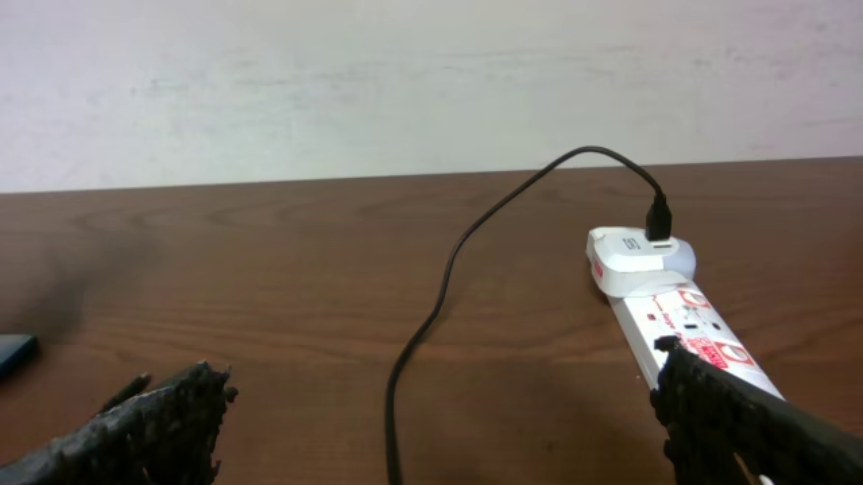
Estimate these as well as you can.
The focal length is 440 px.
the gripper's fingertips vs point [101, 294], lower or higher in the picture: lower
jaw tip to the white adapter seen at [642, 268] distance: 275 millimeters
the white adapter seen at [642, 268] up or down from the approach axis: down
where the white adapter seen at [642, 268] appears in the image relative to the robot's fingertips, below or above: above
